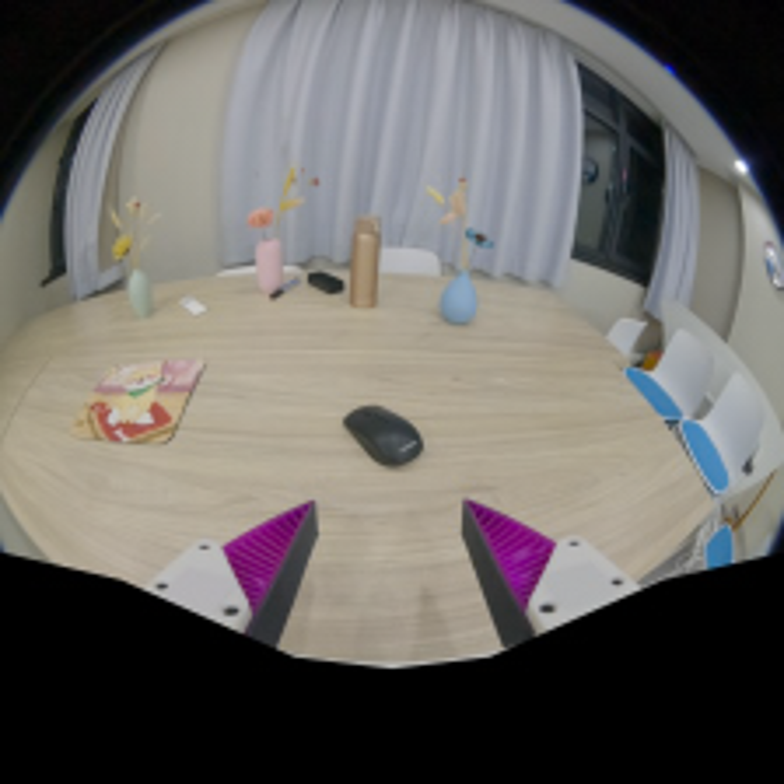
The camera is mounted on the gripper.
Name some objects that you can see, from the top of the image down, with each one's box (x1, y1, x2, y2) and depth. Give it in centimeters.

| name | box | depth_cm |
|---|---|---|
| artificial flower | [248, 206, 273, 228] | 58.8 |
| brown bottle | [350, 217, 382, 308] | 58.9 |
| pink vase | [256, 238, 284, 294] | 67.0 |
| white chair | [378, 248, 441, 276] | 127.2 |
| blue vase | [441, 270, 476, 326] | 63.4 |
| black case | [308, 273, 343, 294] | 75.1 |
| white chair | [606, 318, 648, 360] | 116.4 |
| black computer mouse | [343, 406, 424, 466] | 35.1 |

